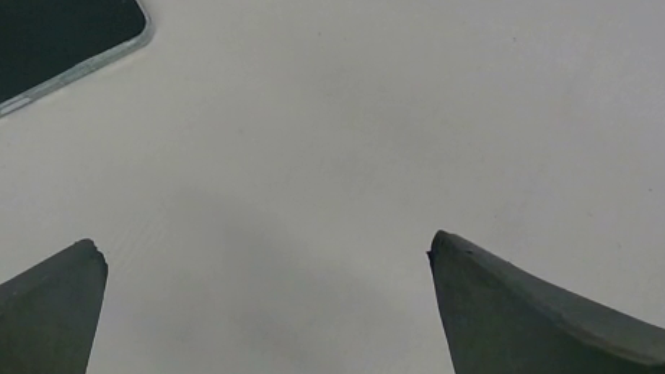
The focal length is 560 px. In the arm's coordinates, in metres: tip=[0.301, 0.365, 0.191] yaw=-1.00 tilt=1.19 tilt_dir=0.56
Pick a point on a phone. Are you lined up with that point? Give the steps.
Phone: at (23, 44)
Going straight down, the gripper lands at: (266, 310)
Offset right in the image ≈ -0.151 m
Offset up in the image ≈ 0.160 m
Image right, in the arm's axes = (cos(yaw), sin(yaw)) = (cos(-1.00), sin(-1.00)) = (0.540, -0.841)
Image up, in the arm's axes = (-sin(yaw), cos(yaw)) = (0.841, 0.540)
Move = offset right · image right + offset up · image up = -0.151 · (0.540, -0.841) + 0.160 · (0.841, 0.540) = (0.053, 0.213) m
Goal = tip + move = (0.301, 0.365) + (0.053, 0.213) = (0.354, 0.578) m
Length of the move = √(0.053² + 0.213²) = 0.219 m
Lined up (within 0.02 m)? 0.219 ≥ 0.02, so no
